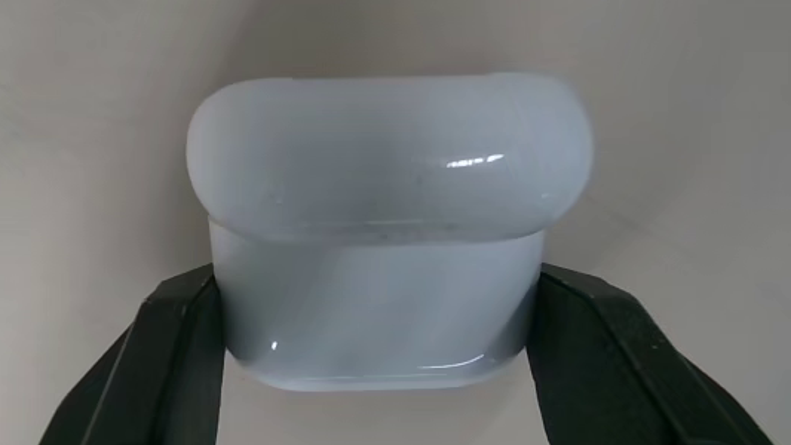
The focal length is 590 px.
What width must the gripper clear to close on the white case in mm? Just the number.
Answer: 46
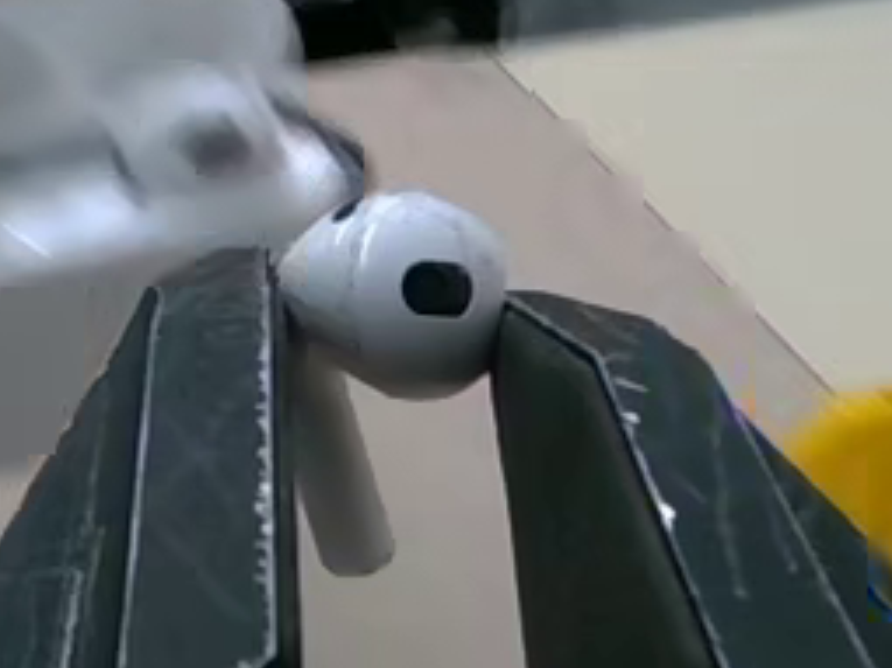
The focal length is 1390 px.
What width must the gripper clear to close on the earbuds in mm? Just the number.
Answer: 15
